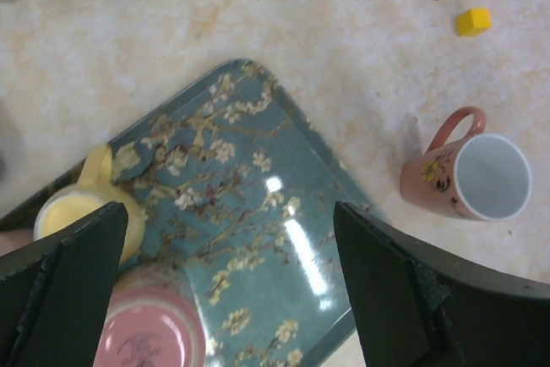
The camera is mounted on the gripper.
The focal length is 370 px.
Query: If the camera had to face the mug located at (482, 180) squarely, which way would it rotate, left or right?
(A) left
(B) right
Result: (B) right
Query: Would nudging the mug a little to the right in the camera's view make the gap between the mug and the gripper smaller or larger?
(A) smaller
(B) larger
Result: (B) larger
